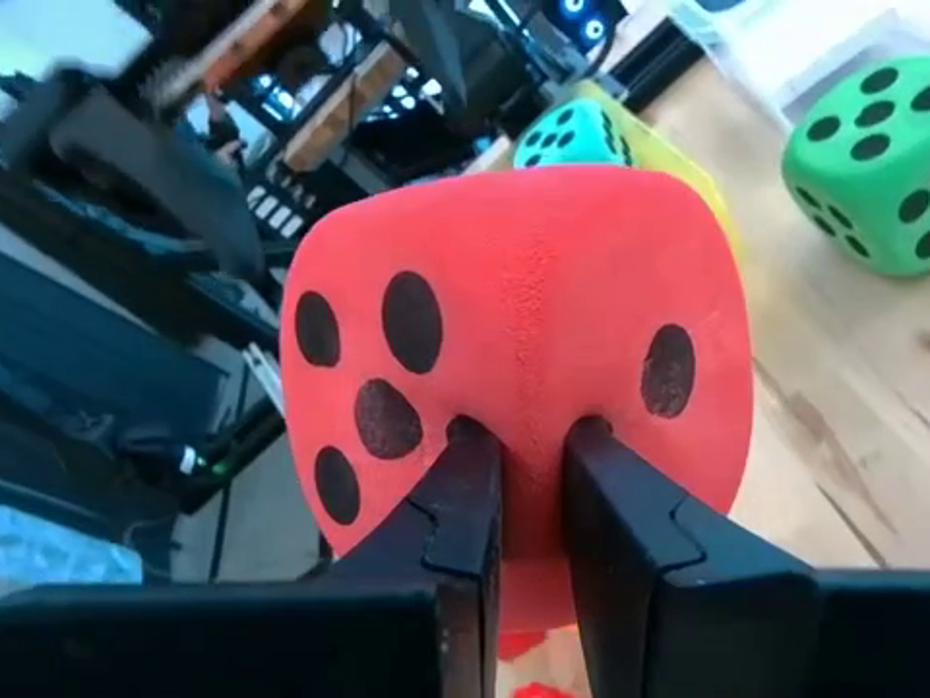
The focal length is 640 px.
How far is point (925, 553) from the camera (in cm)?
26.4
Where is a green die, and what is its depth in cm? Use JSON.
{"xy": [911, 144], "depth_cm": 28.0}
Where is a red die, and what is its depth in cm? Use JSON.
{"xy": [514, 299], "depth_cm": 9.3}
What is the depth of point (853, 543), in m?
0.28
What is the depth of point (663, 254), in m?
0.11
